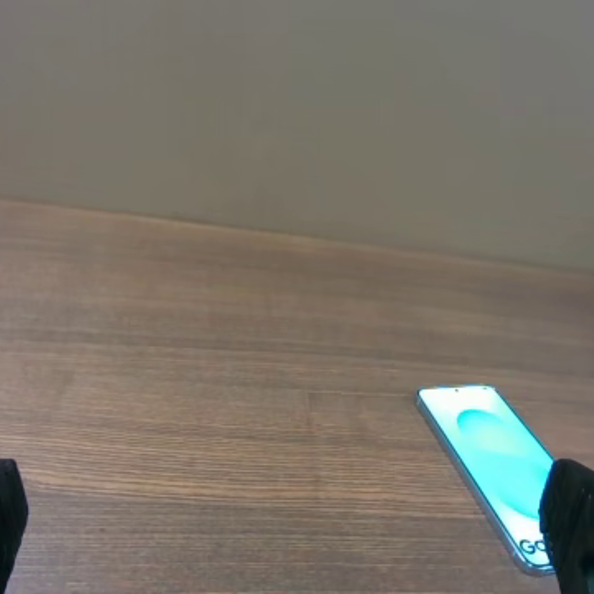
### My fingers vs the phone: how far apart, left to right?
Maybe 0.141 metres to the right.

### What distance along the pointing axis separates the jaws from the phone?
0.197 metres from the fingertips.

